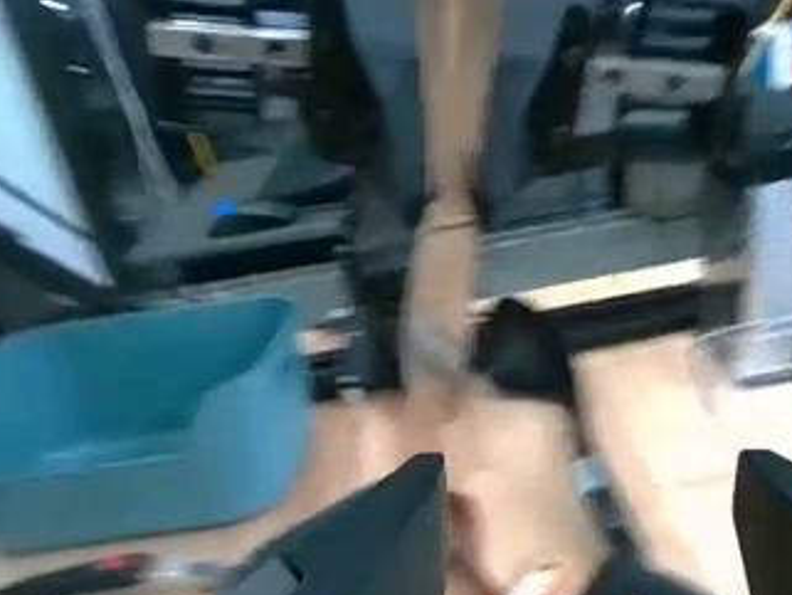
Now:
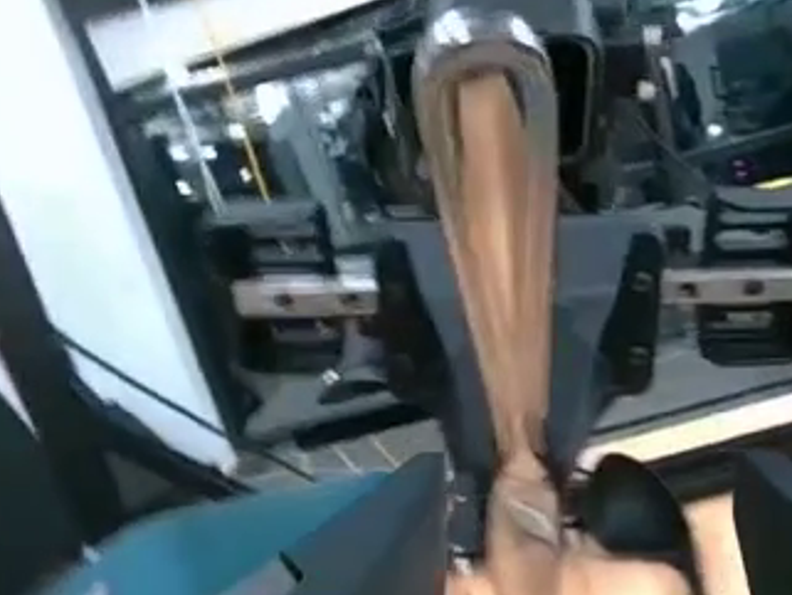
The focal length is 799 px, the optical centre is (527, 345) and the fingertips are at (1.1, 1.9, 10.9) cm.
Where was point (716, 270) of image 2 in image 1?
[641, 61]
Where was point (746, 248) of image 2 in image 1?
[670, 46]
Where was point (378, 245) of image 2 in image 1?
out of view
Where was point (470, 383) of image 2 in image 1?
[406, 122]
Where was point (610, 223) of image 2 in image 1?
out of view
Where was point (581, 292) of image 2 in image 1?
[517, 51]
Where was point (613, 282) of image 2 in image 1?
[545, 53]
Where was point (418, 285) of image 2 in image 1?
[349, 30]
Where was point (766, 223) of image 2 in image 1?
[693, 20]
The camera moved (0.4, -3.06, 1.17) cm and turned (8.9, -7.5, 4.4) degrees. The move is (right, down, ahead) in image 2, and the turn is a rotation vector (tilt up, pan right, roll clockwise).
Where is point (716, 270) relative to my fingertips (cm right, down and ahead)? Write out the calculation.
Match in image 1: (641, 61)
Lens distortion: small
Corrected for the turn = (641, 61) rotated by (-8.9, 7.5, -4.4) degrees = (726, 178)
Shift in y = 178 − 270 = -92 px
Pixels from centre = 178 − 345 = -167 px
Depth = (focal length × move down − pixels from centre × move ahead) / shift = (799 × (-3.06) − (-167) × 1.17) / (-92) = (-2444.94 − (-195.39)) / (-92) = -2249.55 / (-92) = 24.5 cm
Right of the camera = (x − centre x) × depth / focal length = (716 − 527) × 24.5 / 799 = 5.8 cm
Down from the camera = (y − centre y) × depth / focal length = (270 − 345) × 24.5 / 799 = -2.3 cm
From the fingertips = (right, down, depth) − fingertips = (5.8, -2.3, 24.5) − (1.1, 1.9, 10.9) = (4.7, -4.2, 13.6) cm
Would the fingertips close on that exact spot? no
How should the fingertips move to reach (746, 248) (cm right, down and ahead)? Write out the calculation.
Match in image 1: (670, 46)
Lens distortion: small
Corrected for the turn = (670, 46) rotated by (-8.9, 7.5, -4.4) degrees = (753, 160)
Shift in y = 160 − 248 = -88 px
Pixels from centre = 160 − 345 = -185 px
Depth = (focal length × move down − pixels from centre × move ahead) / shift = (799 × (-3.06) − (-185) × 1.17) / (-88) = (-2444.94 − (-216.45)) / (-88) = -2228.49 / (-88) = 25.3 cm
Right of the camera = (x − centre x) × depth / focal length = (746 − 527) × 25.3 / 799 = 6.9 cm
Down from the camera = (y − centre y) × depth / focal length = (248 − 345) × 25.3 / 799 = -3.1 cm
From the fingertips = (right, down, depth) − fingertips = (6.9, -3.1, 25.3) − (1.1, 1.9, 10.9) = (5.8, -5.0, 14.4) cm
Would the fingertips close on that exact spot? no
